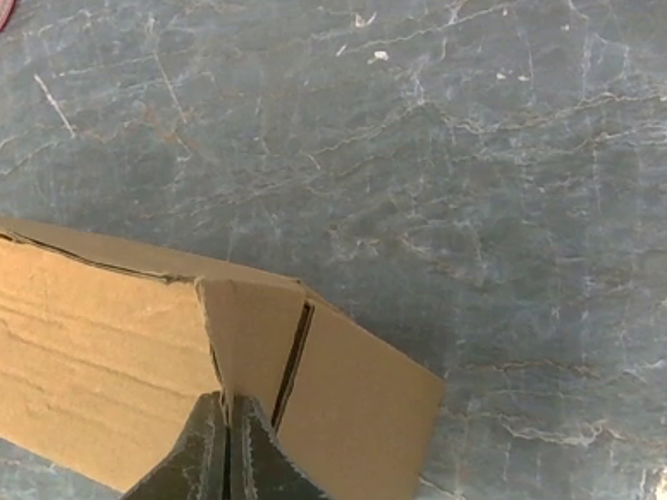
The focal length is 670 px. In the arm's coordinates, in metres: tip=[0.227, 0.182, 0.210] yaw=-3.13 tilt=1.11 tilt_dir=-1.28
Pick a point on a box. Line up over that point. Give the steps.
Box: pixel (76, 344)
Going straight down, the gripper lands at: (317, 414)
Offset right in the image: about -0.051 m
Offset up in the image: about 0.019 m
Image right, in the arm's axes = (cos(yaw), sin(yaw)) = (cos(-3.13), sin(-3.13)) = (-1.000, -0.012)
Image up, in the arm's axes = (-sin(yaw), cos(yaw)) = (0.012, -1.000)
Move = offset right * image right + offset up * image up = -0.051 * (-1.000, -0.012) + 0.019 * (0.012, -1.000) = (0.051, -0.018) m
Goal = tip + move = (0.227, 0.182) + (0.051, -0.018) = (0.278, 0.164) m
Distance to move = sqrt(0.051^2 + (-0.018)^2) = 0.054 m
Lined up already (within 0.02 m)? 0.054 >= 0.02, so no
